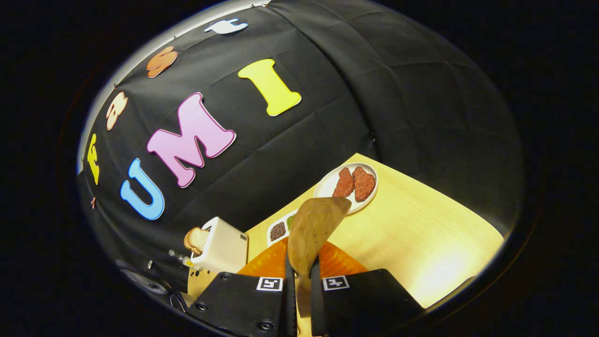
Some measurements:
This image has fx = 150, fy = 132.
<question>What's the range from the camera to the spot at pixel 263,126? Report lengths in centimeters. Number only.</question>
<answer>56</answer>
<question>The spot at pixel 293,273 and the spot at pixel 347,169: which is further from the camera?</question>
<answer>spot at pixel 347,169</answer>
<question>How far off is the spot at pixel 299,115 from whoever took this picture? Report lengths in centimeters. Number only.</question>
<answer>60</answer>
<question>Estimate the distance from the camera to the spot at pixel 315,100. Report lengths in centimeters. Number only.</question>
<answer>60</answer>
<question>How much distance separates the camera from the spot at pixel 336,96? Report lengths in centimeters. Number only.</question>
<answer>63</answer>
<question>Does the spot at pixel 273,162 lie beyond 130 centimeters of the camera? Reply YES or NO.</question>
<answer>NO</answer>
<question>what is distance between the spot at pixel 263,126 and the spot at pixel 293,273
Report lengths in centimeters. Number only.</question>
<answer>58</answer>
